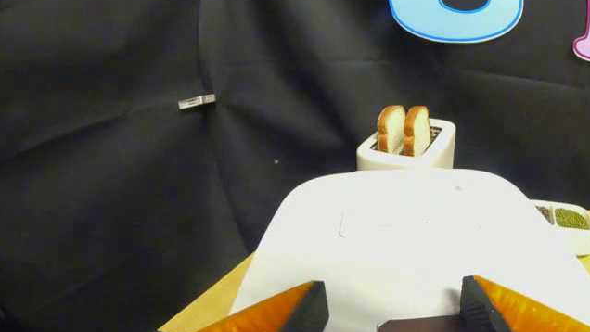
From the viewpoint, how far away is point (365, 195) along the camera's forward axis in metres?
0.263

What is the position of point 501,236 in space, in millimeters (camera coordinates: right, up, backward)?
(147, -62, -173)

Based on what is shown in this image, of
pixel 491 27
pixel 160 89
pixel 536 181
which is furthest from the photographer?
pixel 160 89

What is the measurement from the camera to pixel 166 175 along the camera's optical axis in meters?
0.770

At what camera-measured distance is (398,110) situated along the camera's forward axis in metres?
0.406

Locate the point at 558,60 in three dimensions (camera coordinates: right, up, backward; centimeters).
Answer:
(47.0, 23.5, -35.4)

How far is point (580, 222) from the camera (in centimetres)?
34.7

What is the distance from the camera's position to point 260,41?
71.1 cm

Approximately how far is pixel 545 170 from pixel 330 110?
0.513 metres

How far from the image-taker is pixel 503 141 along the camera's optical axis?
1.584 feet

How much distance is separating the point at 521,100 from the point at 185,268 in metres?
1.009

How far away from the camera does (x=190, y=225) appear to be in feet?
2.756

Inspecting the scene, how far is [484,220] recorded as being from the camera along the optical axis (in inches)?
7.69

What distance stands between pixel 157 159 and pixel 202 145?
152 millimetres

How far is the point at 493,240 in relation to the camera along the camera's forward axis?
173mm

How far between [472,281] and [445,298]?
29 millimetres

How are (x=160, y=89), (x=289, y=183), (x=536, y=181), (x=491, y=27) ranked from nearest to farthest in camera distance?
(x=491, y=27)
(x=536, y=181)
(x=160, y=89)
(x=289, y=183)

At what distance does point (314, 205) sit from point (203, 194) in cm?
67.4

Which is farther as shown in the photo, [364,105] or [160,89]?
[160,89]

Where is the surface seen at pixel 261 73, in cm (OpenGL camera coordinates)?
(-10.1, 27.0, -74.9)

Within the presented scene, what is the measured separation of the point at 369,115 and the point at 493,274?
53.6cm

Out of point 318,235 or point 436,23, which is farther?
point 436,23
